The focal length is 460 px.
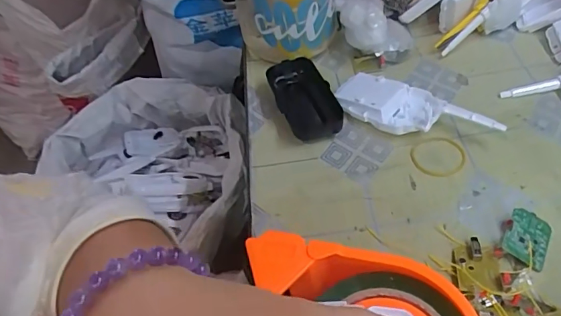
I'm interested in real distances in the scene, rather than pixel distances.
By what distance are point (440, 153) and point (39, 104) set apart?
137.5 centimetres

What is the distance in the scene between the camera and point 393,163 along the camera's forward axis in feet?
1.334

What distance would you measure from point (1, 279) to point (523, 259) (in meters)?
0.331

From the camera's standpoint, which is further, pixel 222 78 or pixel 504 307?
pixel 222 78

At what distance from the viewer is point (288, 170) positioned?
1.375 ft

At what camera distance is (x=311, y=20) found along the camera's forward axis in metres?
0.473

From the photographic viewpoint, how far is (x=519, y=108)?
1.400ft

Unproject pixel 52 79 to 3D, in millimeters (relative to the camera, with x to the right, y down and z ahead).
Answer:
(-446, -155, 943)

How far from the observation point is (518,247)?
32.5cm

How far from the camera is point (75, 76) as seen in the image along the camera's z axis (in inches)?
36.90

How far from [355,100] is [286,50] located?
113mm

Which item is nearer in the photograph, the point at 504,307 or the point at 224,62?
the point at 504,307

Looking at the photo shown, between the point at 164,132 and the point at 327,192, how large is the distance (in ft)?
1.742

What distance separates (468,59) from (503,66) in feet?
0.120

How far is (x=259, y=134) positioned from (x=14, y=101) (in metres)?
1.321

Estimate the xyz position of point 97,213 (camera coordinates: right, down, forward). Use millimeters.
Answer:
(-112, 34, 295)

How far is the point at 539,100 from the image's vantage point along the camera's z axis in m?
0.430

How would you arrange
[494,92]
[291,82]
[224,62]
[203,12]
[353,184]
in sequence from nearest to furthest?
[353,184] → [494,92] → [291,82] → [203,12] → [224,62]

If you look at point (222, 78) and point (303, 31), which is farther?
point (222, 78)

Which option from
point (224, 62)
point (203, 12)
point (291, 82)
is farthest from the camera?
point (224, 62)

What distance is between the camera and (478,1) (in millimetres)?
474

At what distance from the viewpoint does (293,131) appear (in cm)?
45.0

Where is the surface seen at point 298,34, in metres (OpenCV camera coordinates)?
(0.021, -0.132, 0.484)
